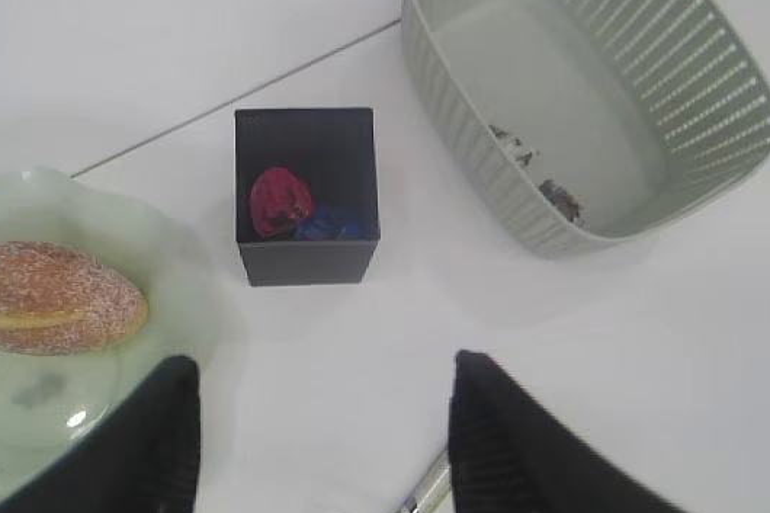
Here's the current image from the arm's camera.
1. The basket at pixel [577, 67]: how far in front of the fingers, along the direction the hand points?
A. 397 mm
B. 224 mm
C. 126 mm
A
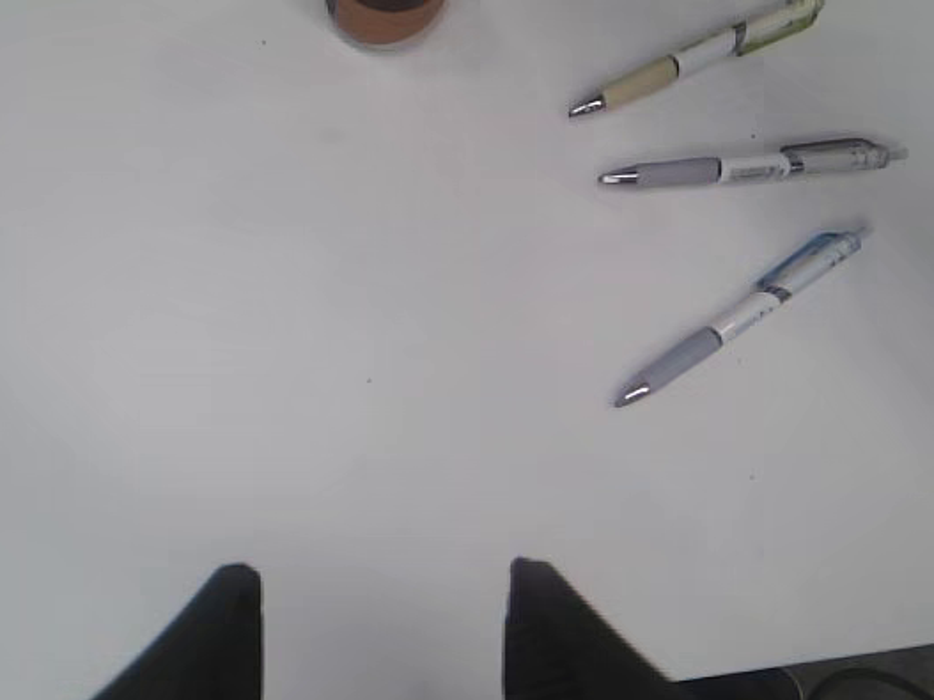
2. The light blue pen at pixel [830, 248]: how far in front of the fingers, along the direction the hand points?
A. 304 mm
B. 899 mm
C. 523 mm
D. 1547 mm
A
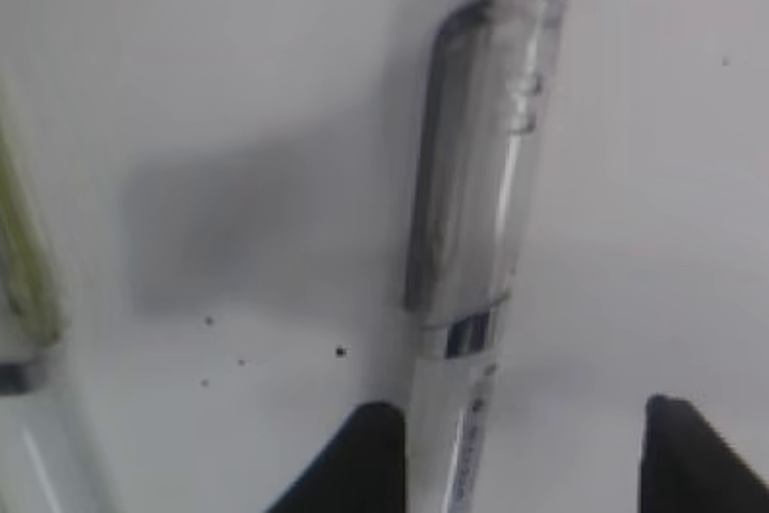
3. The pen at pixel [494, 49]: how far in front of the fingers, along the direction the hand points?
17 mm
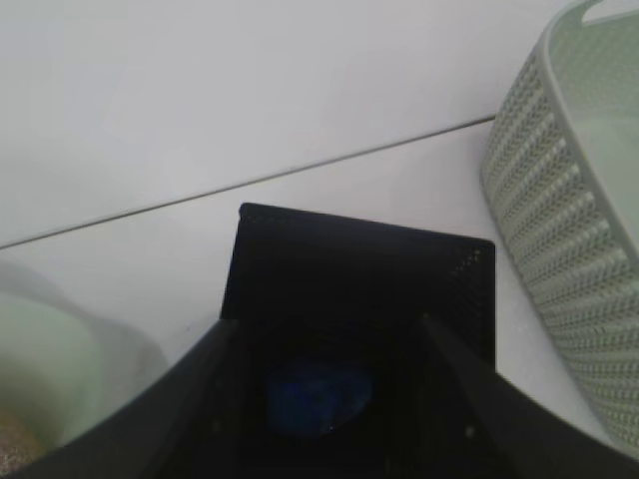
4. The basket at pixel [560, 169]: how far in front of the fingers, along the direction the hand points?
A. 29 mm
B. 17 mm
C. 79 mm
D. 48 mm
C
